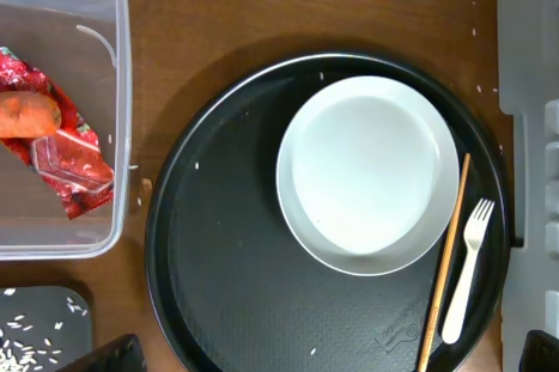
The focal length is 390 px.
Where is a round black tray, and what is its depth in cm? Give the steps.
Pixel: (293, 336)
Edges: (146, 240), (510, 240)
Size in pixels = 510 - 146 = 364 px
Actual size ≈ 36.1 cm
Depth = focal length * actual size / size in pixels = 390 * 36.1 / 364 = 38.7 cm
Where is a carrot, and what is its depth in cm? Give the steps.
Pixel: (12, 114)
Edges: (6, 92), (6, 136)
Size in pixels = 136 - 92 = 44 px
Actual size ≈ 3.0 cm
Depth = focal length * actual size / size in pixels = 390 * 3.0 / 44 = 26.6 cm
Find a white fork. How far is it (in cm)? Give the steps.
Pixel: (477, 223)
Edges: (447, 342), (484, 198)
Size in pixels = sqrt((484 - 447)^2 + (342 - 198)^2) = 149 px
Actual size ≈ 16.1 cm
Depth = focal length * actual size / size in pixels = 390 * 16.1 / 149 = 42.1 cm
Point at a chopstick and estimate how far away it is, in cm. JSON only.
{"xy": [432, 323], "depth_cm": 41.5}
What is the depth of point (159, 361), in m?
0.335
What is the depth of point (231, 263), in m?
0.347
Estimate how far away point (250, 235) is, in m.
0.351
